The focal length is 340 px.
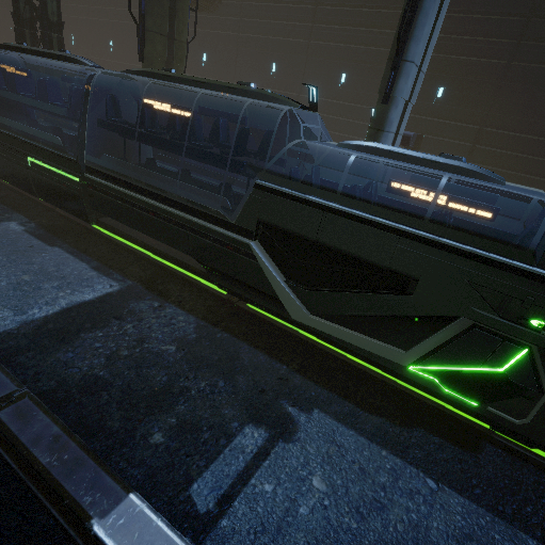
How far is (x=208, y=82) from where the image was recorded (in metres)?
9.12

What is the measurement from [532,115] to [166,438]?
23.3 metres

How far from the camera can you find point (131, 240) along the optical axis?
13164 millimetres

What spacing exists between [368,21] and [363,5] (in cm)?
99

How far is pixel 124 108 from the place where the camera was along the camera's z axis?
11.8 m

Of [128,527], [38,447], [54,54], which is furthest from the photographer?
[54,54]

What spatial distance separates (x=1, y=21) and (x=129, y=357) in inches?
2130

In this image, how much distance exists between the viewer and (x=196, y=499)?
5.49 meters

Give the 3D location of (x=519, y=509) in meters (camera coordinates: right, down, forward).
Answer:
(4.74, 4.55, 6.53)

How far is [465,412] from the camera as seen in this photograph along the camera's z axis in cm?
743

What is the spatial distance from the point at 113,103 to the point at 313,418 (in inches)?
425

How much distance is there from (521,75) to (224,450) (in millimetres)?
22971

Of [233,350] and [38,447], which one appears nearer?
[38,447]

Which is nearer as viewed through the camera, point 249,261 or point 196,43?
point 249,261

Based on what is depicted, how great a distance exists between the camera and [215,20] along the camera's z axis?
26.5m

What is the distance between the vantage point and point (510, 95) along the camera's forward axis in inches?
752

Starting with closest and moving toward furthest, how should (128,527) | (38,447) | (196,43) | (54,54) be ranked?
1. (128,527)
2. (38,447)
3. (54,54)
4. (196,43)

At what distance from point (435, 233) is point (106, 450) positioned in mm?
7122

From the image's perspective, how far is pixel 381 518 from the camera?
582 cm

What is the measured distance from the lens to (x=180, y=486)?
5622 mm

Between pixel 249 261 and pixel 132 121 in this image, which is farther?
pixel 132 121

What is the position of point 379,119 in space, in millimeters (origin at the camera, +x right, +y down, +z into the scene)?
(3223, -4609, 10591)

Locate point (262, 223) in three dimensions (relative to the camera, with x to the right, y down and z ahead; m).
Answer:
(-0.24, -1.15, 8.15)
